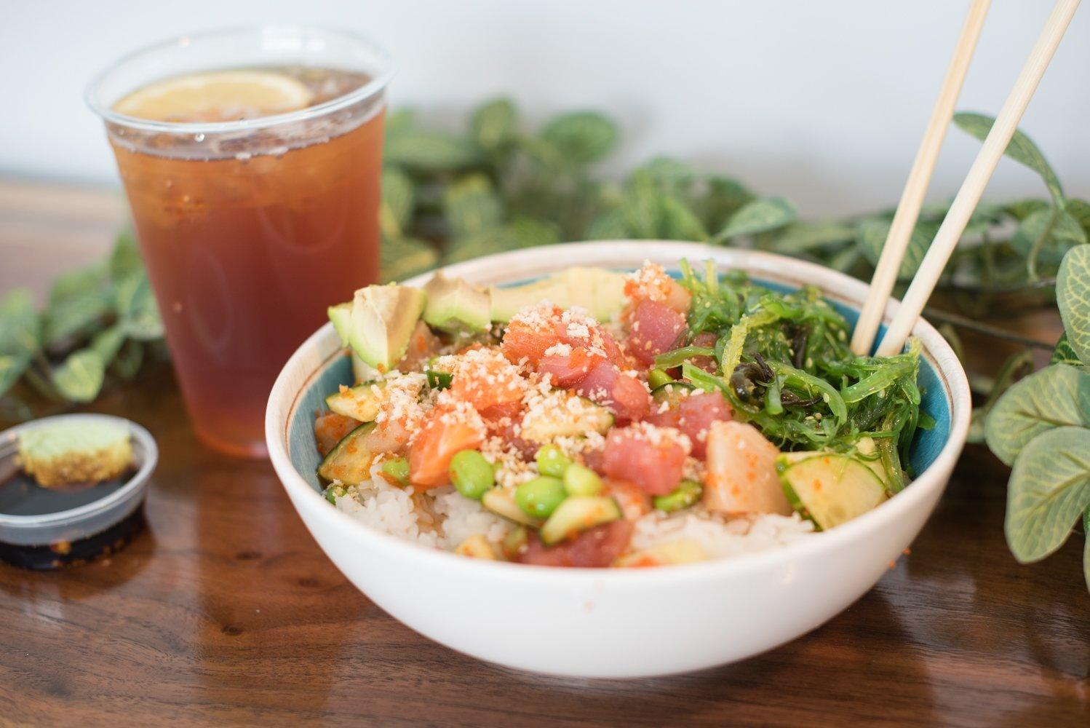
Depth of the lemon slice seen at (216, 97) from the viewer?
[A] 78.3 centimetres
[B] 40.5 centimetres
B
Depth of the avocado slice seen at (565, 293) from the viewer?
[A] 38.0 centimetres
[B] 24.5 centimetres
A
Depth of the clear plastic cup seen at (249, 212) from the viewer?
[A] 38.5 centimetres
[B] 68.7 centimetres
A
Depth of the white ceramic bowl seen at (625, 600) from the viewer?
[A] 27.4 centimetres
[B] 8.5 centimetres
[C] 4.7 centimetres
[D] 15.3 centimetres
A
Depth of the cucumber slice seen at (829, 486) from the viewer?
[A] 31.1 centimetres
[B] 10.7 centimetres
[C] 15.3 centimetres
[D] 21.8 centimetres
A
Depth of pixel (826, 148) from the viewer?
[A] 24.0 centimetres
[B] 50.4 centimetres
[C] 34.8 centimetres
B
